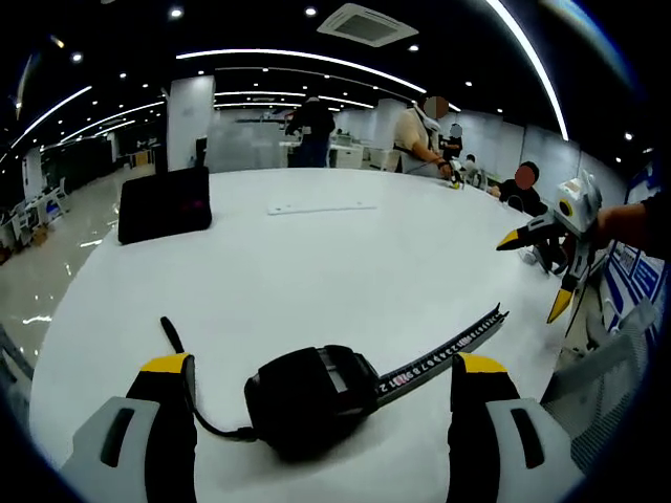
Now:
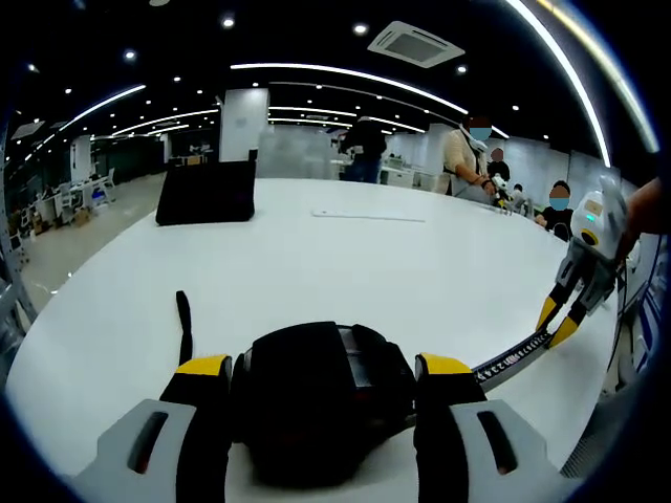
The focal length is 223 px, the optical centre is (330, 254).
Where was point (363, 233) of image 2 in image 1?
[319, 228]
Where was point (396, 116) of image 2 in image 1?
[345, 94]
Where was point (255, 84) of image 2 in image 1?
[200, 72]
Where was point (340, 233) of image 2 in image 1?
[298, 231]
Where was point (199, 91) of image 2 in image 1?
[145, 85]
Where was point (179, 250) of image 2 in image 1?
[150, 272]
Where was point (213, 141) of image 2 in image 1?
[160, 135]
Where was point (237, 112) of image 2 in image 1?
[183, 102]
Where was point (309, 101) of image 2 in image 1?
[256, 84]
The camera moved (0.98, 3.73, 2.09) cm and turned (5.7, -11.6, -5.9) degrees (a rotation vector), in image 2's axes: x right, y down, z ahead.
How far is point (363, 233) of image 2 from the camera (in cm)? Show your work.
In image 1: (319, 228)
Lens distortion: small
With the camera's turn undone = (319, 228) rotated by (-5.7, 11.6, 5.9) degrees = (366, 252)
Disparity in y = 252 - 233 = 19 px
Pixels from centre = 252 - 254 = -2 px
Depth = (focal length * move down - pixels from centre * move ahead) / disparity = (223 * 3.73 - (-2) * 2.09) / 19 = (831.79 - (-4.18)) / 19 = 835.97 / 19 = 44.0 cm
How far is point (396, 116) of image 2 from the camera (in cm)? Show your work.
In image 1: (345, 94)
Lens distortion: too large to triangulate
Estimated depth ≈ 524.6 cm
